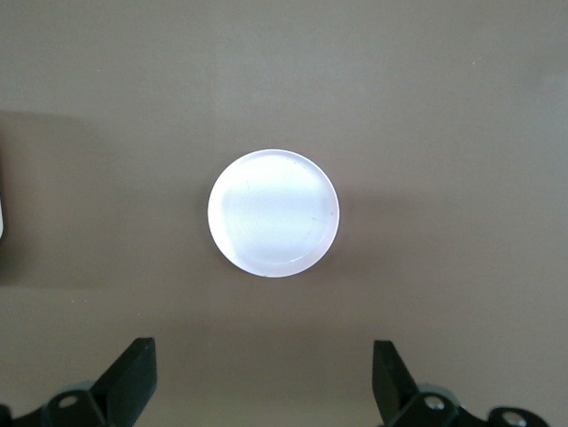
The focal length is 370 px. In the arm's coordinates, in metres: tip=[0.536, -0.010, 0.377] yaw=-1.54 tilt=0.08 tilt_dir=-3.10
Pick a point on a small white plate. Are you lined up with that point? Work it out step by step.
Small white plate: pixel (273, 207)
Spot straight below the gripper: (282, 204)
Gap right in the picture ≈ -0.014 m
Gap up in the picture ≈ -0.003 m
Picture right, in the arm's axes = (cos(yaw), sin(yaw)) = (cos(-1.54), sin(-1.54)) = (0.031, -1.000)
Picture up, in the arm's axes = (-sin(yaw), cos(yaw)) = (1.000, 0.031)
Move = gap right × picture right + gap up × picture up = -0.014 × (0.031, -1.000) + (-0.003) × (1.000, 0.031) = (-0.003, 0.014) m
Goal = tip + move = (0.536, -0.010) + (-0.003, 0.014) = (0.533, 0.004) m
Distance to move = √((-0.003)² + 0.014²) = 0.014 m
Lined up (within 0.02 m)? 0.014 < 0.02, so yes
